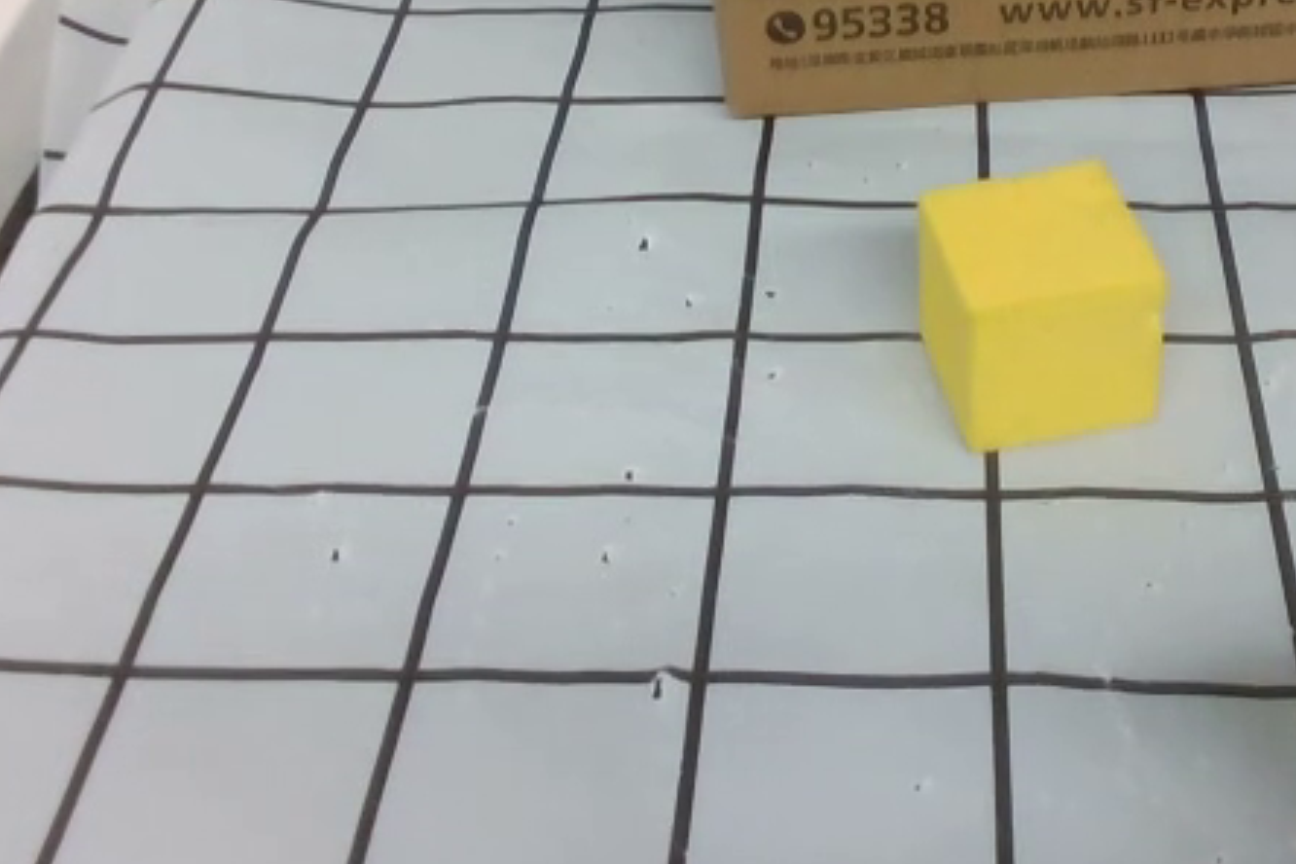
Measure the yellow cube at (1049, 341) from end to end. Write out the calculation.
Actual size ≈ 4.8 cm
Endpoints: (1020, 176), (1067, 437)
Size in pixels = √((1067 − 1020)² + (437 − 176)²) = 265 px
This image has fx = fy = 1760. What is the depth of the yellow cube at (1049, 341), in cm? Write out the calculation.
Depth = focal length × actual size / size in pixels = 1760 × 4.8 / 265 = 31.9 cm
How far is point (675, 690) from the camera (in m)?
0.283
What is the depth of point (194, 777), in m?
0.276
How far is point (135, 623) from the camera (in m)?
0.300
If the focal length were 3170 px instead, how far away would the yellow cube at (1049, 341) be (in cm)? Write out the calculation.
Depth = focal length × actual size / size in pixels = 3170 × 4.8 / 265 = 57.4 cm
